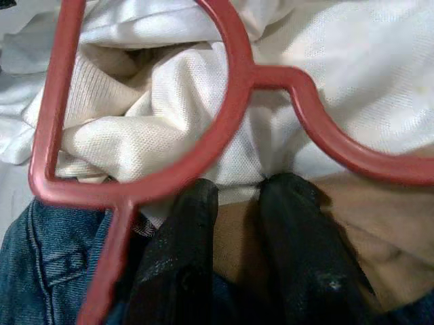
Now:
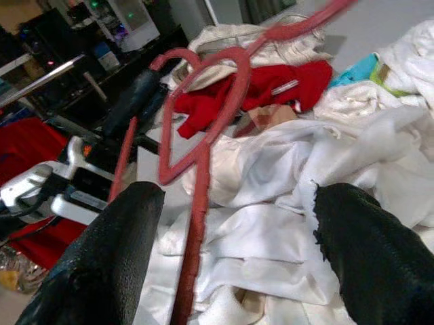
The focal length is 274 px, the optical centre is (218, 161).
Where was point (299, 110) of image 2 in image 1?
out of view
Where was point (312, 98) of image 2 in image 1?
out of view
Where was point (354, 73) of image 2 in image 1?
out of view
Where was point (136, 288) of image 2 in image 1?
on the gripper
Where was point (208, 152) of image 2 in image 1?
moved
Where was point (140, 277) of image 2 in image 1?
on the gripper
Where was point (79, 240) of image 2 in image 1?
on the gripper
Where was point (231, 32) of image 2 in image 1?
out of view
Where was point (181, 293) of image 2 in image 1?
on the gripper
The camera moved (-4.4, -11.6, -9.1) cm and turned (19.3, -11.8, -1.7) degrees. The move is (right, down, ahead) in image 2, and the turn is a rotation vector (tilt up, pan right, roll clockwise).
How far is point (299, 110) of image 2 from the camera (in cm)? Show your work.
In image 1: out of view, so can't triangulate
Estimated depth: about 45.1 cm
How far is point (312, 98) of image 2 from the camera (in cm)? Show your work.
In image 1: out of view, so can't triangulate
Estimated depth: about 45.5 cm
